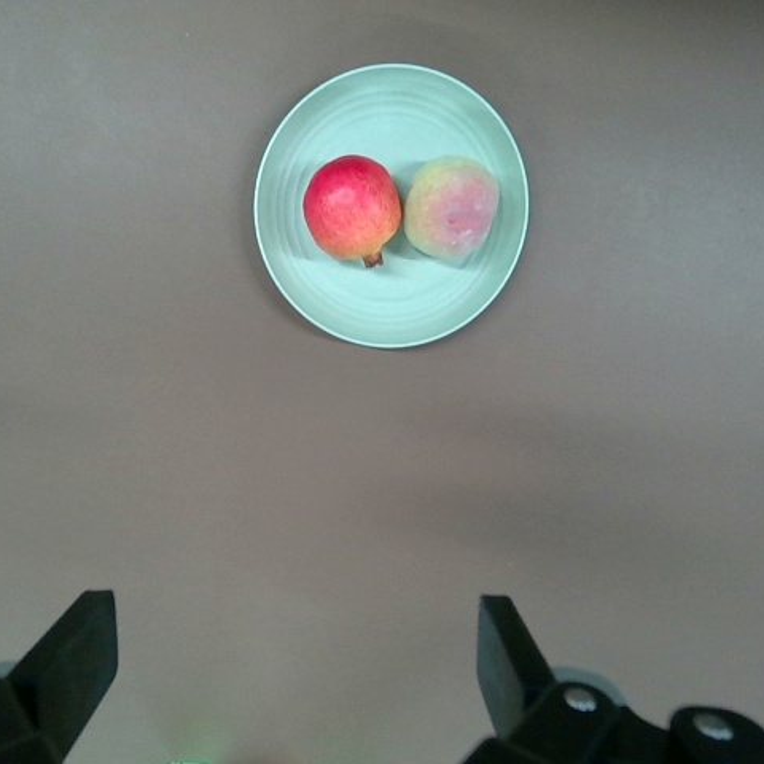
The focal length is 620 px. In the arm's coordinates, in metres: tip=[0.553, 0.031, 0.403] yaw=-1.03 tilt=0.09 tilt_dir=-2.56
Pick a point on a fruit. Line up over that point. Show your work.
Fruit: pixel (350, 198)
Where the gripper would land: (324, 360)
Offset right in the picture: about 0.023 m
Offset up in the picture: about 0.135 m
Picture right, in the arm's axes = (cos(yaw), sin(yaw)) = (cos(-1.03), sin(-1.03)) = (0.515, -0.857)
Picture up, in the arm's axes = (-sin(yaw), cos(yaw)) = (0.857, 0.515)
Move = offset right * picture right + offset up * picture up = 0.023 * (0.515, -0.857) + 0.135 * (0.857, 0.515) = (0.128, 0.050) m
New position = tip + move = (0.553, 0.031) + (0.128, 0.050) = (0.681, 0.081) m
Distance to move = sqrt(0.128^2 + 0.050^2) = 0.137 m
Lined up already (within 0.02 m)? 0.137 >= 0.02, so no
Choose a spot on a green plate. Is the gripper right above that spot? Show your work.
Green plate: pixel (405, 115)
Where the gripper would land: (324, 360)
Offset right in the picture: about 0.069 m
Offset up in the picture: about 0.207 m
Picture right, in the arm's axes = (cos(yaw), sin(yaw)) = (cos(-1.03), sin(-1.03)) = (0.515, -0.857)
Picture up, in the arm's axes = (-sin(yaw), cos(yaw)) = (0.857, 0.515)
Move = offset right * picture right + offset up * picture up = 0.069 * (0.515, -0.857) + 0.207 * (0.857, 0.515) = (0.213, 0.047) m
New position = tip + move = (0.553, 0.031) + (0.213, 0.047) = (0.766, 0.078) m
Distance to move = sqrt(0.213^2 + 0.047^2) = 0.218 m
Lined up (within 0.02 m)? 0.218 >= 0.02, so no
